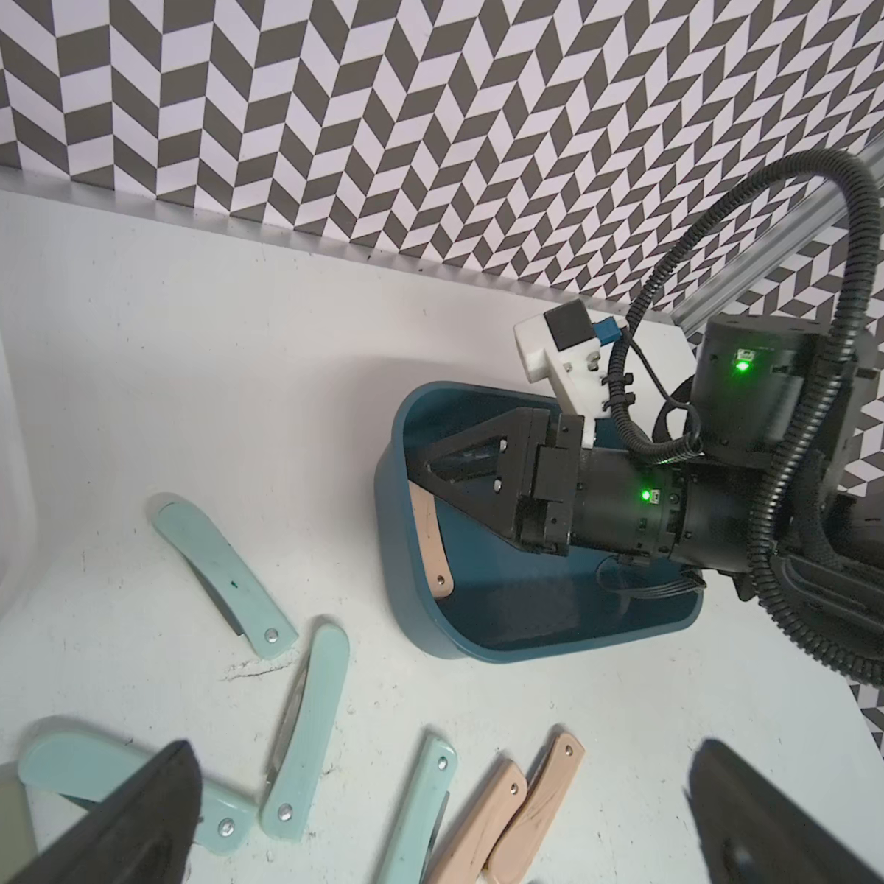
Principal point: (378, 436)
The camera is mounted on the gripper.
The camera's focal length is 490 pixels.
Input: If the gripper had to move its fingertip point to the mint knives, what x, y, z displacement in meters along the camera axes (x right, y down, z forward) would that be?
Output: -0.108, 0.001, 0.167
